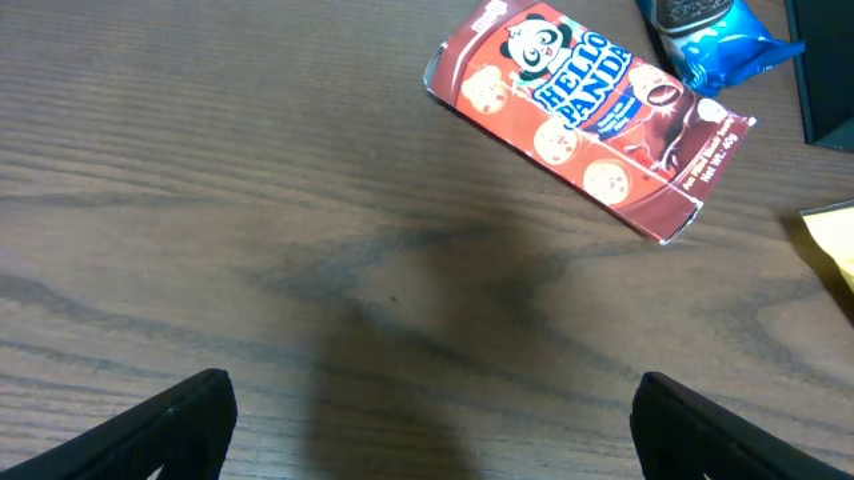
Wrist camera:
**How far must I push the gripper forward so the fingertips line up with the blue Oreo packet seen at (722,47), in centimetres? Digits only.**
17.5

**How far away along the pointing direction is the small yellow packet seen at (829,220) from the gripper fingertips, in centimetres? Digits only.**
12.2

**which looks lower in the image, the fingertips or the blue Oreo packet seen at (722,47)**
The fingertips

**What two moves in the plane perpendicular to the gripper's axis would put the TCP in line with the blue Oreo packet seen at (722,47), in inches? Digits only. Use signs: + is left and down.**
-6.0, -2.6

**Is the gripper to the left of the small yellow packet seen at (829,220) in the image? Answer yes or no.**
Yes

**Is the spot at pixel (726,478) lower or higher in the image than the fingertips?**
Lower

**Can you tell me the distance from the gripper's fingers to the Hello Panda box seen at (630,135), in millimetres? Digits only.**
158

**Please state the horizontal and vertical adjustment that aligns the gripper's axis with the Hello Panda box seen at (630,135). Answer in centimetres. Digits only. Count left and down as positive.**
-9.1, -2.9

